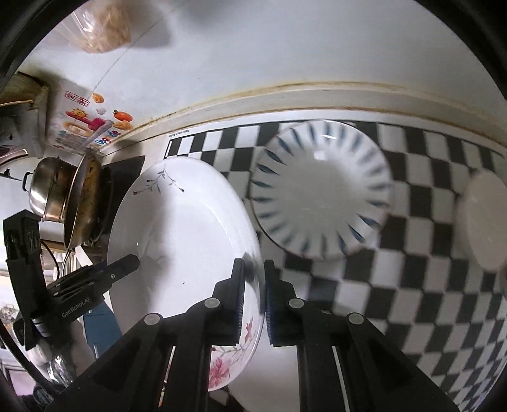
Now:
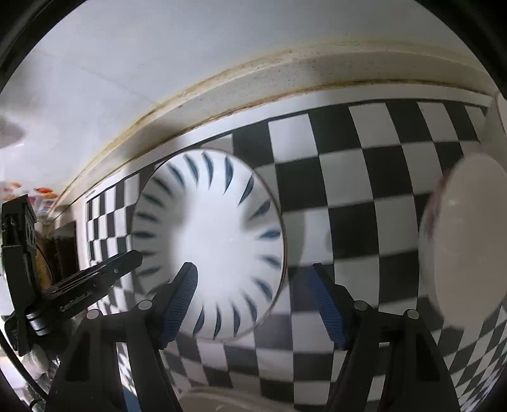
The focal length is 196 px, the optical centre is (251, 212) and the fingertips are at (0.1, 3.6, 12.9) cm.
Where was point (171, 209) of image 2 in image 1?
[299, 157]
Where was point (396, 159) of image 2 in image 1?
[447, 169]
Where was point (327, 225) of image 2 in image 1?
[408, 194]
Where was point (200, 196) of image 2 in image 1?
[328, 154]
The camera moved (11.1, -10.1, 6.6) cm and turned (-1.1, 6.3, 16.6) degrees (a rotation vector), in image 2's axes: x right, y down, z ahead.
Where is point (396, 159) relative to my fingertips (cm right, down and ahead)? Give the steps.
In image 1: (447, 169)
Lens distortion: too large to triangulate
Depth ≈ 14.1 cm
Right of the camera ≈ 13.5 cm
Down from the camera ≈ -5.0 cm
Offset = (right, down, depth) - fingertips = (13.5, -5.0, 14.1) - (0.1, 3.6, 12.9) = (13.4, -8.6, 1.2) cm
Between the fingers? no
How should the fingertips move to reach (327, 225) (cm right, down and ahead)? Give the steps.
In image 1: (408, 194)
Lens distortion: too large to triangulate
Depth ≈ 16.4 cm
Right of the camera ≈ 6.7 cm
Down from the camera ≈ 1.1 cm
Offset = (right, down, depth) - fingertips = (6.7, 1.1, 16.4) - (0.1, 3.6, 12.9) = (6.6, -2.5, 3.5) cm
Between the fingers? no
